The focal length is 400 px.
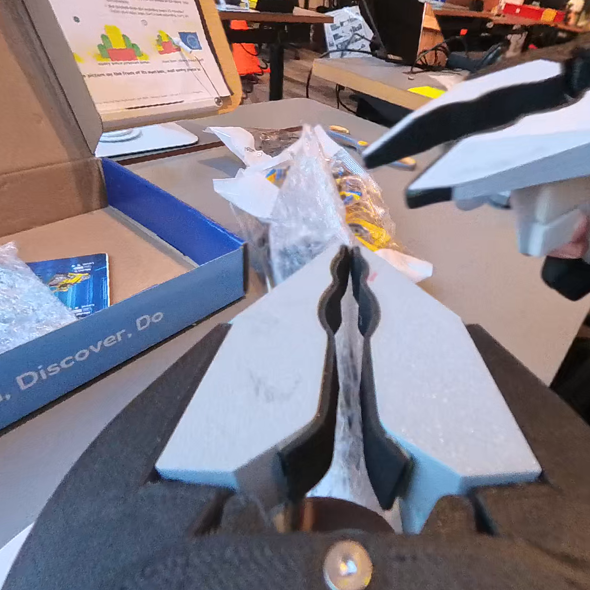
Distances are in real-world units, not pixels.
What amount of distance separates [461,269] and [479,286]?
0.116ft

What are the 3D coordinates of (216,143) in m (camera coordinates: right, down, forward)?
(-0.118, -0.255, 0.689)

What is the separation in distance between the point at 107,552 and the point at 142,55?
24.88 inches

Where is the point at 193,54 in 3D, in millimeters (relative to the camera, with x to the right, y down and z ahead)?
(-136, -351, 603)

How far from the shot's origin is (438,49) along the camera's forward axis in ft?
3.55

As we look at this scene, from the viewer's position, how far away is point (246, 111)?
0.84 metres

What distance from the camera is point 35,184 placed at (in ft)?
1.44

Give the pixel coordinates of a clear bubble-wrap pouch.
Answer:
(308, 217)

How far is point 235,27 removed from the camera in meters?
2.10

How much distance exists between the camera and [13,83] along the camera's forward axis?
41.9cm

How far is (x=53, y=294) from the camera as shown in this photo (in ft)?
1.12

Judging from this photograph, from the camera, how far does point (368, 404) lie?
0.246 feet

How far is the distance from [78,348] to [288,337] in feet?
0.77

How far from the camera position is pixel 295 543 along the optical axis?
0.175 ft
